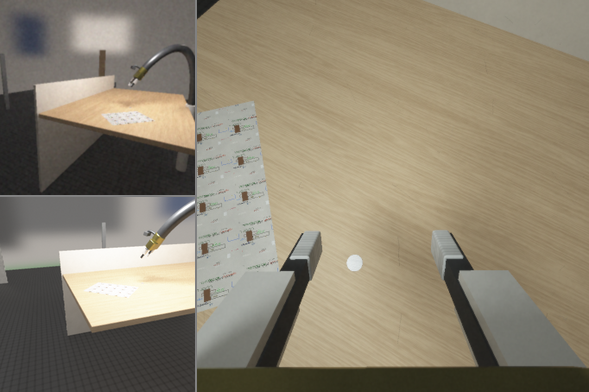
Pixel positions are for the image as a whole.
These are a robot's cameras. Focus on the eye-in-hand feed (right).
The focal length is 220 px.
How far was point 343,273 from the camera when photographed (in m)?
0.294

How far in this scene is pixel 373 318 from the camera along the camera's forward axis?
284 millimetres

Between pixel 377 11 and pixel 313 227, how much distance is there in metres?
0.445

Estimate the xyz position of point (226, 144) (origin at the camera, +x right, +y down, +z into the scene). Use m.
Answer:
(-0.260, -0.081, 0.325)

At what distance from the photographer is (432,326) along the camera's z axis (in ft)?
0.947

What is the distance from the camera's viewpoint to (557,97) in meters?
0.406

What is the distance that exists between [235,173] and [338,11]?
14.91 inches

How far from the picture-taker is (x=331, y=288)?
0.287m

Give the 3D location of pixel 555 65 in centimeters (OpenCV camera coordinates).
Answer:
(29.9, -24.2, 42.7)

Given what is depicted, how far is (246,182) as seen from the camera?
312 mm

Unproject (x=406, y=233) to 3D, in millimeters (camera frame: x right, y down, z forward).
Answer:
(17, 52, 316)

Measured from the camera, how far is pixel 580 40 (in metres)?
0.412

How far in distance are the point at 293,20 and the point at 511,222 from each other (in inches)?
20.85

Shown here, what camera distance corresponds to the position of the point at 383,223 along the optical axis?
12.46 inches

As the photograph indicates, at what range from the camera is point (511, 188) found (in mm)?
350

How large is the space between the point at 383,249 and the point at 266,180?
199mm

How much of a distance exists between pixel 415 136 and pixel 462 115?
91 millimetres

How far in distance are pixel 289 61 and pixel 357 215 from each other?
310 millimetres
